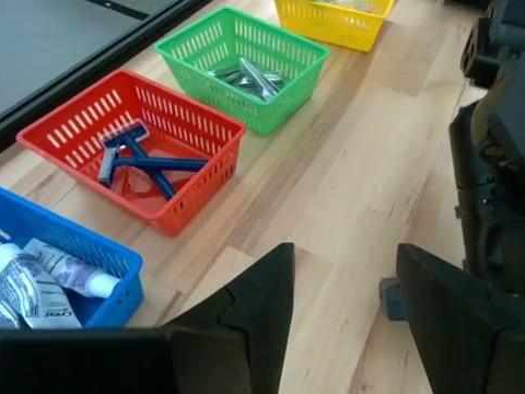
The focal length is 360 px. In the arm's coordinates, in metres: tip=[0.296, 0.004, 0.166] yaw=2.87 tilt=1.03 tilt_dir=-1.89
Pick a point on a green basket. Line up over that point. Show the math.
Green basket: at (249, 76)
Spot straight below the gripper: (309, 384)
Error right in the picture ≈ -0.074 m
Error up in the picture ≈ 0.308 m
Picture right, in the arm's axes = (cos(yaw), sin(yaw)) = (cos(2.87), sin(2.87)) = (-0.963, 0.268)
Picture up, in the arm's axes = (-sin(yaw), cos(yaw)) = (-0.268, -0.963)
Move = error right · picture right + error up · picture up = -0.074 · (-0.963, 0.268) + 0.308 · (-0.268, -0.963) = (-0.011, -0.316) m
Goal = tip + move = (0.296, 0.004) + (-0.011, -0.316) = (0.285, -0.312) m
Length of the move = √((-0.011)² + (-0.316)²) = 0.316 m
Lined up to begin with (within 0.02 m)? 0.316 ≥ 0.02, so no
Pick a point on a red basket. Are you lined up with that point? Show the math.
Red basket: at (138, 153)
Spot straight below the gripper: (309, 384)
Error right in the picture ≈ -0.164 m
Error up in the picture ≈ 0.185 m
Picture right, in the arm's axes = (cos(yaw), sin(yaw)) = (cos(2.87), sin(2.87)) = (-0.963, 0.268)
Picture up, in the arm's axes = (-sin(yaw), cos(yaw)) = (-0.268, -0.963)
Move = error right · picture right + error up · picture up = -0.164 · (-0.963, 0.268) + 0.185 · (-0.268, -0.963) = (0.108, -0.222) m
Goal = tip + move = (0.296, 0.004) + (0.108, -0.222) = (0.404, -0.218) m
Length of the move = √(0.108² + (-0.222)²) = 0.247 m
Lined up (within 0.02 m)? 0.247 ≥ 0.02, so no
